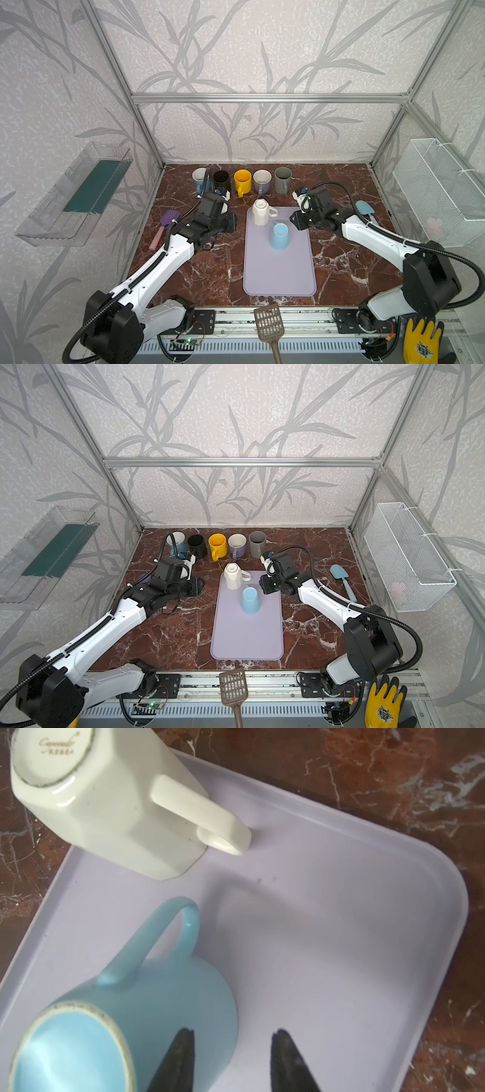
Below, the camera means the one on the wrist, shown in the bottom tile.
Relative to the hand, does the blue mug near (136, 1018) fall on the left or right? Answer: left
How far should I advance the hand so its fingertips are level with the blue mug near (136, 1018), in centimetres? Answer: 2.2
